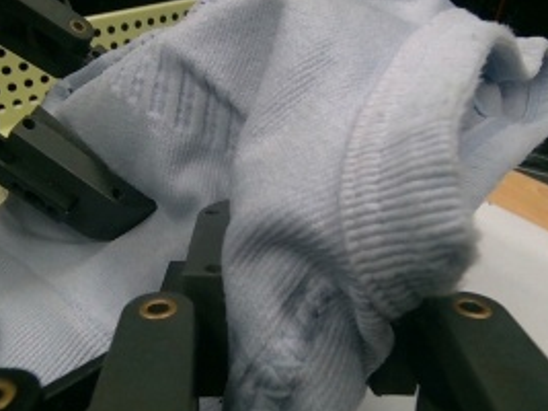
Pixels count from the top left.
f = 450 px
[INFO] the surface at 191,44–the garment at 308,116 distance: 0.032 m
[INFO] distance from camera to the garment at 308,116: 0.073 m
[INFO] farther target (the surface at 191,44, the surface at 505,323): the surface at 191,44
[INFO] viewer distance to the surface at 312,128: 0.071 m
[INFO] camera depth of the surface at 405,177: 0.064 m
